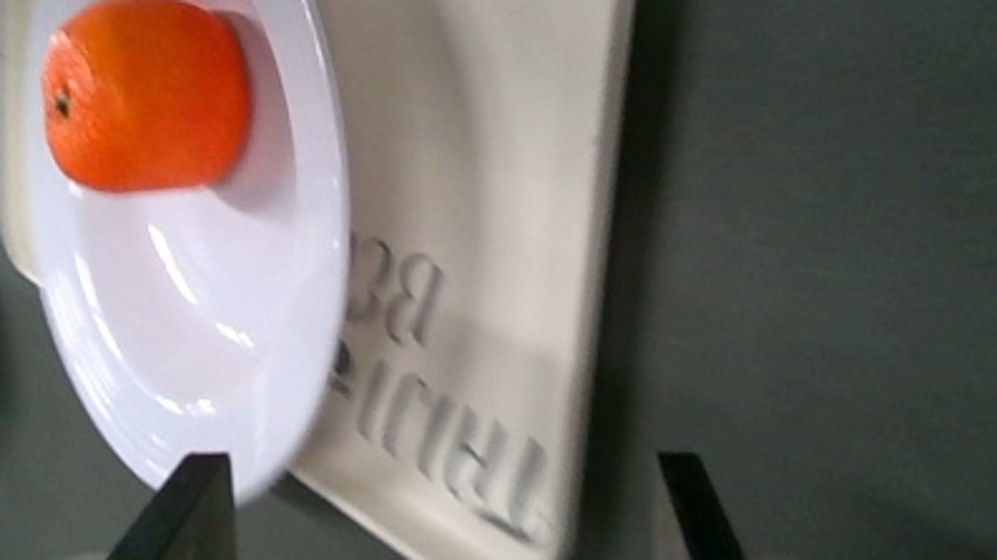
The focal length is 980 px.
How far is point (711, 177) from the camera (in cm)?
21.5
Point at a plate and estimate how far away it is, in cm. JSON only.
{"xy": [189, 300], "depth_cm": 36.4}
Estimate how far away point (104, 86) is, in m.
0.297
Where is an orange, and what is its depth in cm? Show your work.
Location: (144, 74)
Opposite edges: (43, 95), (249, 95)
Size in the image = 249 - 43 = 206 px
Actual size ≈ 6.5 cm
Distance = focal length * actual size / size in the image = 980 * 6.5 / 206 = 30.9 cm
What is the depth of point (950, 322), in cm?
18.1
